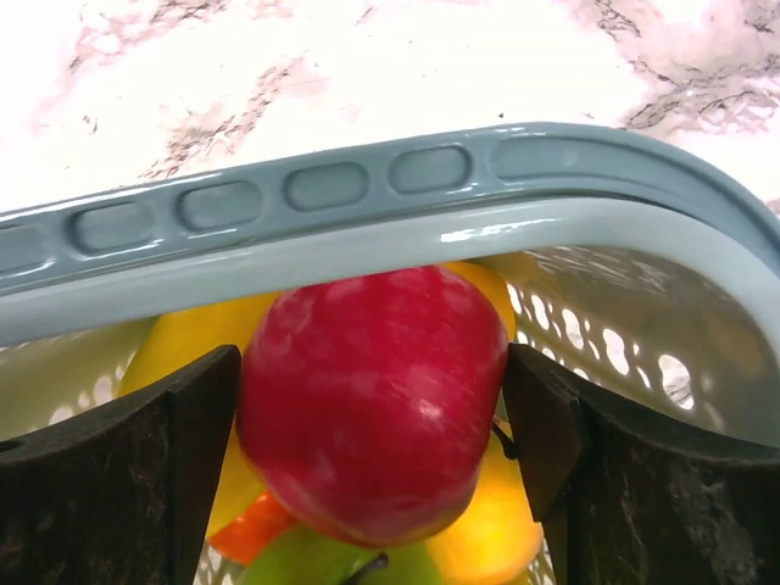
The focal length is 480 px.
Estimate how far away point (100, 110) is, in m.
0.216
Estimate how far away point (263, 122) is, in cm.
22.4
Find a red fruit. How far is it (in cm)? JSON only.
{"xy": [374, 372], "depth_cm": 11.0}
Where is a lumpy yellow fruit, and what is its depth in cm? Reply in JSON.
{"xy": [183, 335], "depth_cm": 16.6}
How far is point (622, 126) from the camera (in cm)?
24.2
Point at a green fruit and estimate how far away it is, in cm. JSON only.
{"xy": [336, 563], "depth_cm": 15.4}
